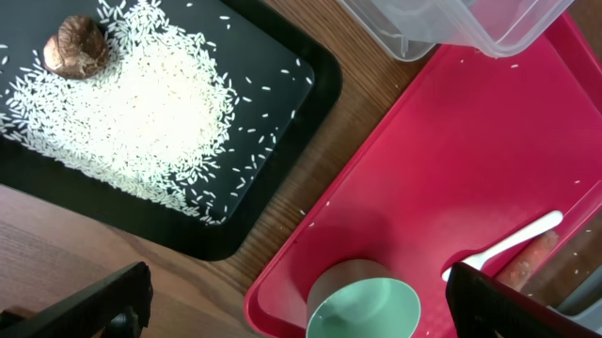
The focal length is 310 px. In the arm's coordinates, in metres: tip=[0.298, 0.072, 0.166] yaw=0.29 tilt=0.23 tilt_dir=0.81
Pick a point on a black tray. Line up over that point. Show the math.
Black tray: at (32, 173)
Spot straight below the gripper: (259, 140)
Error right in the image ≈ -0.166 m
Error up in the image ≈ -0.013 m
Image right, in the arm's axes = (cos(yaw), sin(yaw)) = (cos(0.29), sin(0.29)) = (0.958, 0.286)
Image up, in the arm's axes = (-sin(yaw), cos(yaw)) = (-0.286, 0.958)
Move = error right × image right + error up × image up = -0.166 × (0.958, 0.286) + (-0.013) × (-0.286, 0.958) = (-0.155, -0.060) m
Target = tip + move = (0.298, 0.072) + (-0.155, -0.060) = (0.143, 0.012) m
Distance to move = √((-0.155)² + (-0.060)²) = 0.166 m
Lined up already (within 0.02 m)? 0.166 ≥ 0.02, so no
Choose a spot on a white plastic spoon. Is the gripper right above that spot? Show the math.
White plastic spoon: at (546, 223)
Spot straight below the gripper: (259, 140)
Error right in the image ≈ 0.332 m
Error up in the image ≈ -0.113 m
Image right, in the arm's axes = (cos(yaw), sin(yaw)) = (cos(0.29), sin(0.29)) = (0.958, 0.286)
Image up, in the arm's axes = (-sin(yaw), cos(yaw)) = (-0.286, 0.958)
Move = error right × image right + error up × image up = 0.332 × (0.958, 0.286) + (-0.113) × (-0.286, 0.958) = (0.350, -0.013) m
Target = tip + move = (0.298, 0.072) + (0.350, -0.013) = (0.648, 0.059) m
Distance to move = √(0.350² + (-0.013)²) = 0.350 m
Lined up (within 0.02 m)? 0.350 ≥ 0.02, so no
